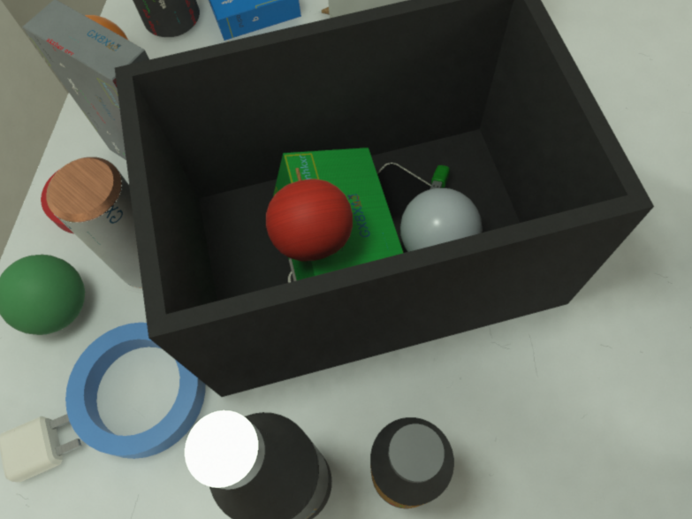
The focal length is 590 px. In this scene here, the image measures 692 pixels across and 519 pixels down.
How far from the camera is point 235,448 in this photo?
0.242 metres

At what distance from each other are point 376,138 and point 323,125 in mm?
60

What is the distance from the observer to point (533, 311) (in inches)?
19.42

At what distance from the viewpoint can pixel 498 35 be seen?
1.515 ft

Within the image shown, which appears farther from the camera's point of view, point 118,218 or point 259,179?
point 259,179

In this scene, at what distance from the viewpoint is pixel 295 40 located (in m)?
0.413

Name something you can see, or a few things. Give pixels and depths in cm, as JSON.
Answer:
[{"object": "bottle", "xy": [411, 462], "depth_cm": 31.9}, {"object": "ball", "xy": [39, 294], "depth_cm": 46.0}]

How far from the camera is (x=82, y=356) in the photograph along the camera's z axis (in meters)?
0.477

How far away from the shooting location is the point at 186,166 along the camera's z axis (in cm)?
50.8

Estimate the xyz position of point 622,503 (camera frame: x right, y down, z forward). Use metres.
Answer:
(0.205, 0.181, 0.437)

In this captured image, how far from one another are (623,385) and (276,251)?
1.016 ft

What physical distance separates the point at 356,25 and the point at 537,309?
0.266 meters

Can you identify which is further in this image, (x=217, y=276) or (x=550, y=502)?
(x=217, y=276)

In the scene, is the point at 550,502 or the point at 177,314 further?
the point at 550,502

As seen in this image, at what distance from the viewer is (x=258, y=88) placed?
17.57 inches

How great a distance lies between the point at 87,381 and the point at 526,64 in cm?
41.8

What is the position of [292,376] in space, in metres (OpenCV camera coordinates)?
(-0.043, 0.095, 0.480)

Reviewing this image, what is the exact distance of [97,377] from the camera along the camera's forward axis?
48.6cm
